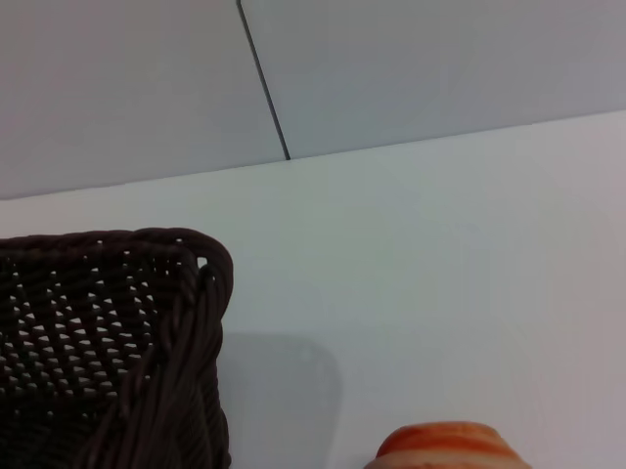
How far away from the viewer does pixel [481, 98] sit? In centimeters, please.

48 centimeters

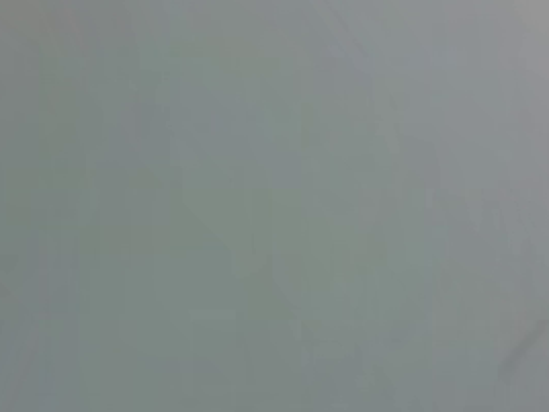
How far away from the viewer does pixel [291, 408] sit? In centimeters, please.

44 centimeters

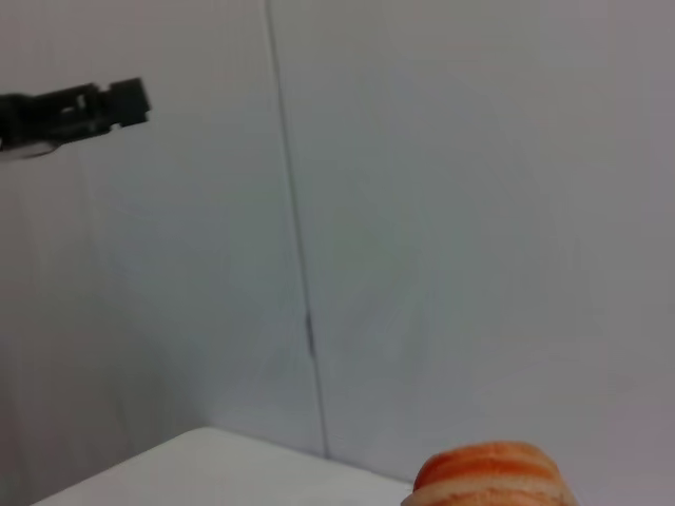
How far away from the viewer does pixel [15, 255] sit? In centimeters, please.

103 centimeters

